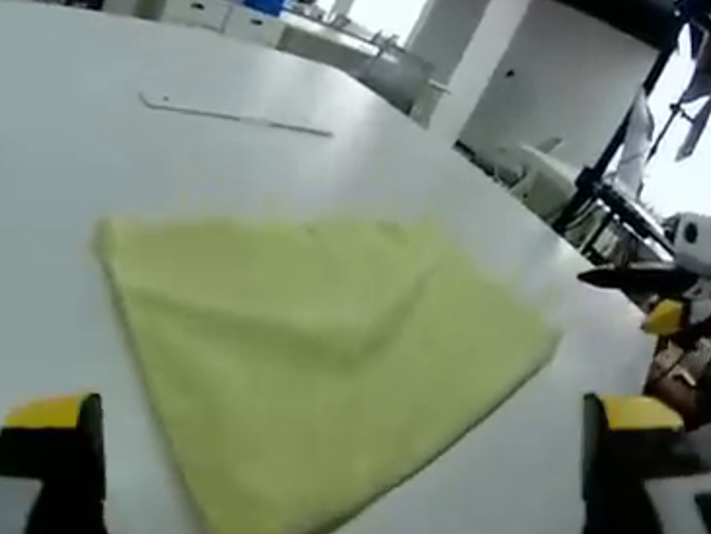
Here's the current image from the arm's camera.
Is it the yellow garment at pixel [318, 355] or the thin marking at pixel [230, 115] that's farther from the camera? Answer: The farther one is the thin marking.
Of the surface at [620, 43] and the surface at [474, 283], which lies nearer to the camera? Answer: The surface at [474, 283].
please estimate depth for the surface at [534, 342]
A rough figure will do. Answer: Maybe 383 mm.
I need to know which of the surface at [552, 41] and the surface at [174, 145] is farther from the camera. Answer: The surface at [552, 41], I'd say.
